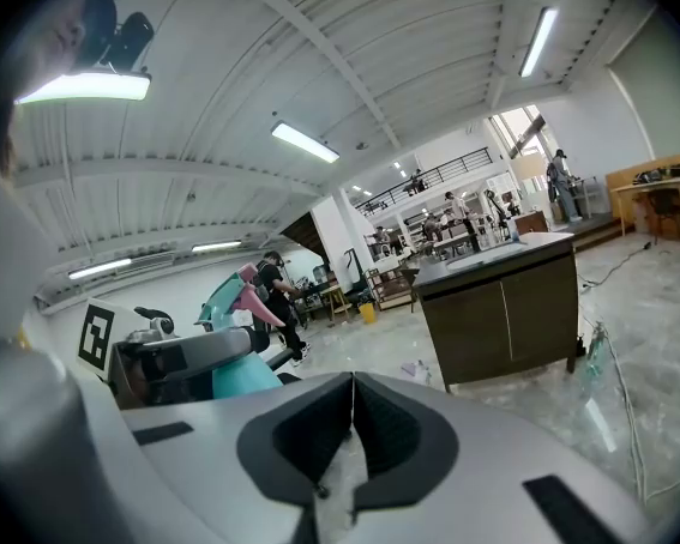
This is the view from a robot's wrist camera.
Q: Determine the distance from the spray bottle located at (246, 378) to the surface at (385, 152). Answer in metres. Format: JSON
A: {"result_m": 3.86}
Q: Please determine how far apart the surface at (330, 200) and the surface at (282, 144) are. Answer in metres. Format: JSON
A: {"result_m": 2.68}
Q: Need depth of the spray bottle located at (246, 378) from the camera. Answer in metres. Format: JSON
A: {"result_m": 0.13}
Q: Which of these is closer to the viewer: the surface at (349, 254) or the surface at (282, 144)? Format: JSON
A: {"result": "surface at (282, 144)"}
